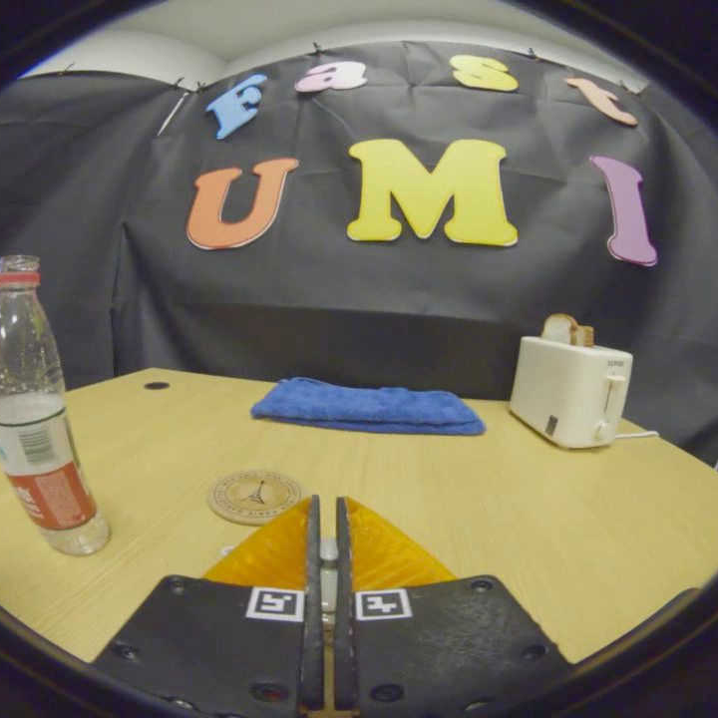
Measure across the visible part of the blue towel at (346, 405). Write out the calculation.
Real size ≈ 36.8 cm
Edge pixels: (263, 397), (479, 418)
Apparent size = sqrt((479 - 263)^2 + (418 - 397)^2) = 217 px
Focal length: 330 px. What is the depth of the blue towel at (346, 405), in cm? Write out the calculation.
Distance from the camera = focal length * real size / apparent size = 330 * 36.8 / 217 = 56.0 cm
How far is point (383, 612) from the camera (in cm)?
6.0
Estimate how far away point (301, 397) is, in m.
0.588
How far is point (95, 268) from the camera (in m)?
0.736
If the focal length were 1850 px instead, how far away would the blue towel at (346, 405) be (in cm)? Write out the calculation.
Distance from the camera = focal length * real size / apparent size = 1850 * 36.8 / 217 = 313.7 cm
